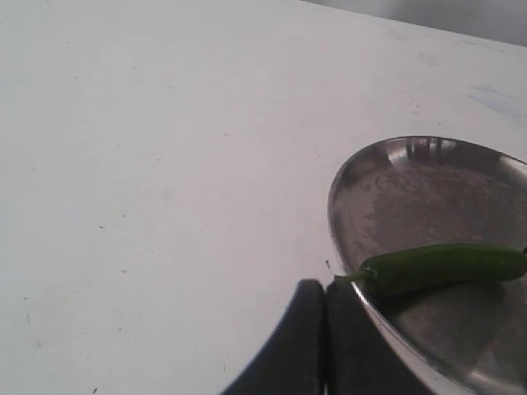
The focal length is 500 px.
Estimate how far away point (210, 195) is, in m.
0.328
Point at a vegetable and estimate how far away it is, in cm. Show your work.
Pixel: (399, 271)
Opposite edges: (430, 246), (435, 284)
Apparent span = sqrt((435 - 430)**2 + (284 - 246)**2) = 38 px
Physical span ~ 2.3 cm
Depth = focal length * physical span / apparent span = 500 * 2.3 / 38 = 30.3 cm
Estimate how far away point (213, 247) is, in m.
0.293
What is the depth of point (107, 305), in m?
0.246
